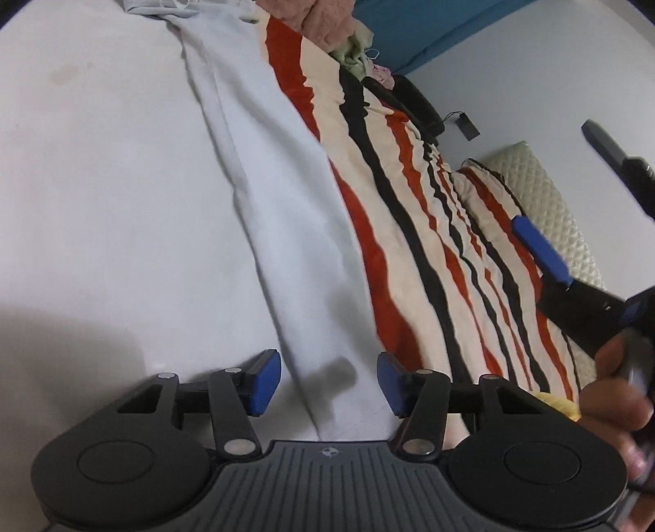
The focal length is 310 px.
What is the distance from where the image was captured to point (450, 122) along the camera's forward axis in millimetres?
1589

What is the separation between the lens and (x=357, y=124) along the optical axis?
546mm

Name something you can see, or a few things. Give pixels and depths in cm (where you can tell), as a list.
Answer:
- cream quilted pillow (545, 192): 116.4 cm
- striped blanket (409, 213): 51.4 cm
- white shirt (135, 172)

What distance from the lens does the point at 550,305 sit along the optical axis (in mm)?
192

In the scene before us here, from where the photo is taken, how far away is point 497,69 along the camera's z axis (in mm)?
1346

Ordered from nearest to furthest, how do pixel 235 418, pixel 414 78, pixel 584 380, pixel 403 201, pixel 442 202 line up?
pixel 235 418 → pixel 403 201 → pixel 442 202 → pixel 584 380 → pixel 414 78

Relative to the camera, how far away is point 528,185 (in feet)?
3.976

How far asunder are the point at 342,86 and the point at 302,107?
0.264 m

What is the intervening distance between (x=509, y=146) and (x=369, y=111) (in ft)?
4.026

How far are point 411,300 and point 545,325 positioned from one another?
43.79 inches

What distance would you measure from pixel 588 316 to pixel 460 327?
0.961 ft

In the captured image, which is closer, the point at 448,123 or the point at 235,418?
the point at 235,418

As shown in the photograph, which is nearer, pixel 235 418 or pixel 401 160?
pixel 235 418

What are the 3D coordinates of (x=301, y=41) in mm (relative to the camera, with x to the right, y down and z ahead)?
(-59, -511, 481)

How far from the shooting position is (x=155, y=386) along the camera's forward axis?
0.083 meters

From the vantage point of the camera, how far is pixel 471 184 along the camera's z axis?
3.962 feet

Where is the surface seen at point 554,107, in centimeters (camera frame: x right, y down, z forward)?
(128.5, -103.0, 115.2)

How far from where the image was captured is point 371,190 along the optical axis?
0.430 meters
